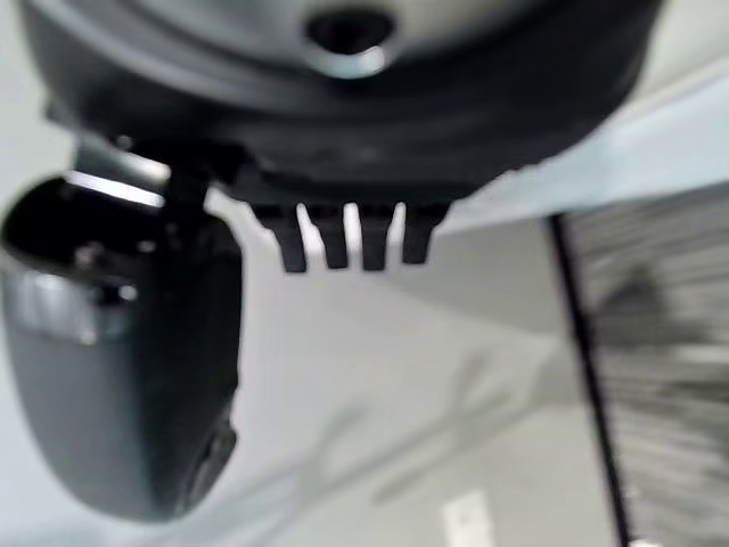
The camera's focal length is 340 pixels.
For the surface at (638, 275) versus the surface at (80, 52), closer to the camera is the surface at (80, 52).
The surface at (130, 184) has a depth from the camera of 5.8 centimetres.
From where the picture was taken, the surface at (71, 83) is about 4.7 centimetres away.
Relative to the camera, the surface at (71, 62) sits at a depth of 4.4 centimetres.
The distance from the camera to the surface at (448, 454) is 60.4 centimetres.
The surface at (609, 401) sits 70.3 centimetres from the camera.
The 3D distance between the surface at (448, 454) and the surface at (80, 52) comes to 67.5 centimetres.
